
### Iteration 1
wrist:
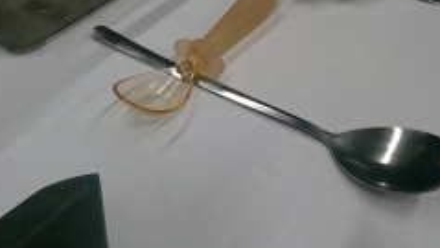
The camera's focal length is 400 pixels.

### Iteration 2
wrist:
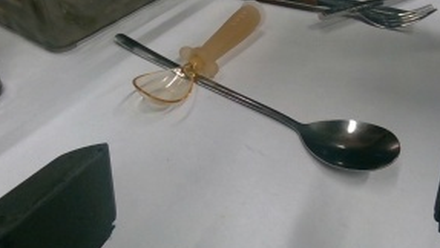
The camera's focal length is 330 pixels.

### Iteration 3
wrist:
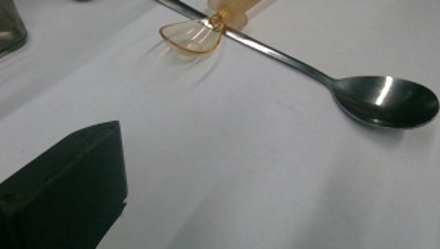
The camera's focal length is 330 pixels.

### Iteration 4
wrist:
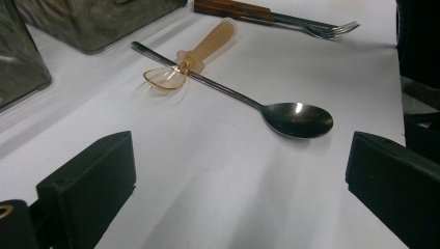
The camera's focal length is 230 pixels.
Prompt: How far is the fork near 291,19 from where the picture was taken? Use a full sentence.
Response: The picture puts the fork near 291,19 at a depth of 28.6 centimeters.

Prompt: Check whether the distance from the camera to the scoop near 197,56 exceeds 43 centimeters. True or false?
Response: False

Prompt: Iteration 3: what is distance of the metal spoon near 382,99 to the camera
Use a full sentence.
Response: From the lens, the metal spoon near 382,99 is about 15.7 centimeters away.

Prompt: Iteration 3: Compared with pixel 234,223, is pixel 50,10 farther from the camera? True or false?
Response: True

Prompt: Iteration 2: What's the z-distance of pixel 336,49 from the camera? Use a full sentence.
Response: Seen from the camera, pixel 336,49 lies at a depth of 25.1 centimeters.

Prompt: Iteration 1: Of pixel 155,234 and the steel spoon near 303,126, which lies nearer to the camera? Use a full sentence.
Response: Depth-wise, of pixel 155,234 and the steel spoon near 303,126, the nearer is pixel 155,234.

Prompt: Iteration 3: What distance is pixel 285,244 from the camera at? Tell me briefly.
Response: The camera depth at pixel 285,244 is 12.6 centimeters.

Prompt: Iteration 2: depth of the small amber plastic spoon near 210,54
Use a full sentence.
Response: The distance between the lens and the small amber plastic spoon near 210,54 is 21.8 centimeters.

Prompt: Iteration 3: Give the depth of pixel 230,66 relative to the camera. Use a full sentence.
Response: From where the picture was taken, pixel 230,66 is about 18.0 centimeters away.

